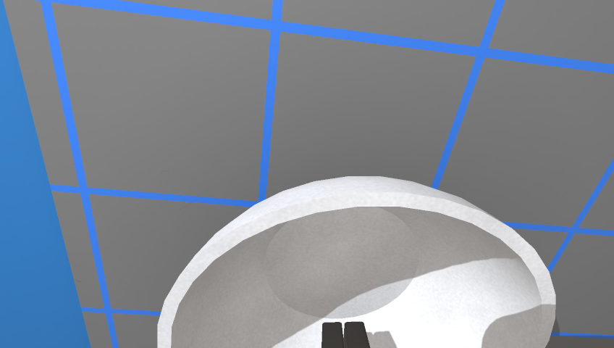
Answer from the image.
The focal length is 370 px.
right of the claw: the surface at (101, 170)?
No.

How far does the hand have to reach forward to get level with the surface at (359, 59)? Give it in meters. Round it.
Around 0.02 m.

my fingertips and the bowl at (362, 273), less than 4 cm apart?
Yes.

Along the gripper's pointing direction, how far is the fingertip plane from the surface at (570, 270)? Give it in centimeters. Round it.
Around 2 cm.

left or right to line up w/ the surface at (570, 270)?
Right.

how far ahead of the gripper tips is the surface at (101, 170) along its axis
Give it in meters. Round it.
Around 0.02 m.

